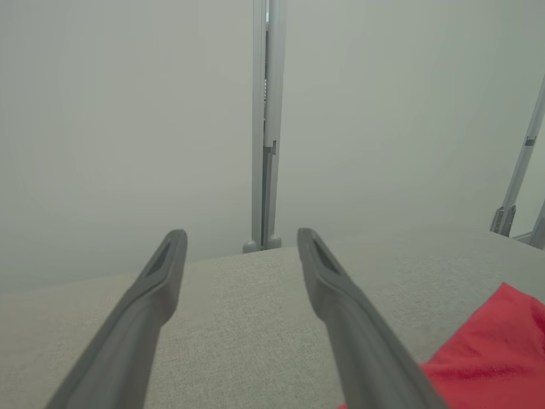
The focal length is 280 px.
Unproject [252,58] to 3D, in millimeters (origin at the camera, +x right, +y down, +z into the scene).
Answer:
(-44, -319, 603)

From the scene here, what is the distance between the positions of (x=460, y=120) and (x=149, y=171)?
90.5 centimetres

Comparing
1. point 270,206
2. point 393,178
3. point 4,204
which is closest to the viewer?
point 4,204

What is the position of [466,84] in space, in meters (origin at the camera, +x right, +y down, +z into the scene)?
(0.565, -0.351, 0.849)

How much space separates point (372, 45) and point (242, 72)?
342 millimetres

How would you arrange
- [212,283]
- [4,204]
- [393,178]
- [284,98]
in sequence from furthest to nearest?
[393,178] → [284,98] → [4,204] → [212,283]

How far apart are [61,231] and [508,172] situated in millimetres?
1392

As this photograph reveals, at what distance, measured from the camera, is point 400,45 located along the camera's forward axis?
28.67 inches

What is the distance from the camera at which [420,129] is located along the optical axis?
0.846m

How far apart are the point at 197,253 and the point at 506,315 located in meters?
0.587

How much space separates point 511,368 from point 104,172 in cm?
64.8

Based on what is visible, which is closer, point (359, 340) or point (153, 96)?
point (359, 340)

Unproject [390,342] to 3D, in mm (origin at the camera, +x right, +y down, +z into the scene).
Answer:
(26, 31, 66)

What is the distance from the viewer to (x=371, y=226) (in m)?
0.906

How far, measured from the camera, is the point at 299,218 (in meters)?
0.804

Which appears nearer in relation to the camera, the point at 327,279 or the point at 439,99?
the point at 327,279

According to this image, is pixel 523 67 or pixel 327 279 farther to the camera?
pixel 523 67

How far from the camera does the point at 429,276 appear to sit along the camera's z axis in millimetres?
385

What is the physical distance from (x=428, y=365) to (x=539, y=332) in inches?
3.99

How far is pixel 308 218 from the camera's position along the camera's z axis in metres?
0.814

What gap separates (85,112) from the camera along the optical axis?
498 mm

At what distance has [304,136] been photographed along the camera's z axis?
0.721 meters

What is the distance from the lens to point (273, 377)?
228 mm
